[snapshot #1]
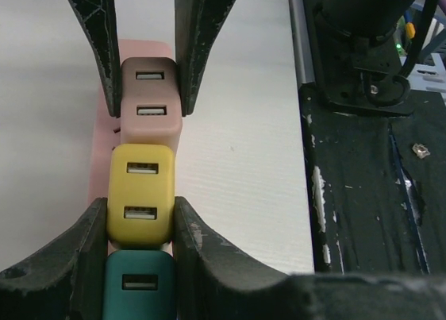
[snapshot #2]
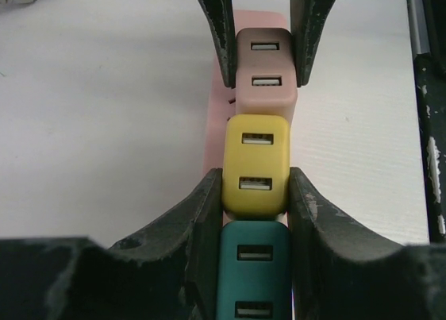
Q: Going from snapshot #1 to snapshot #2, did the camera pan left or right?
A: left
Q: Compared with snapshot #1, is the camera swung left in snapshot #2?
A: yes
